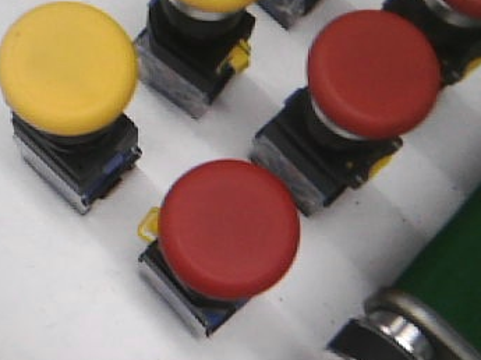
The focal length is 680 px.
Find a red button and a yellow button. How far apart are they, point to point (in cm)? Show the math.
Red button: pixel (229, 218), depth ≈ 18.1 cm
Yellow button: pixel (67, 62), depth ≈ 18.4 cm
Offset in the image plane ≈ 6.0 cm
Depth offset = 18.4 - 18.1 = 0.3 cm
Straight-line distance = sqrt(offset in the image plane^2 + depth offset^2) = sqrt(6.0^2 + 0.3^2) = 6.0 cm
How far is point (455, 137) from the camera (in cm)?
27.2
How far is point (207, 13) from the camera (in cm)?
20.0
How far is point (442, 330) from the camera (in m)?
0.18
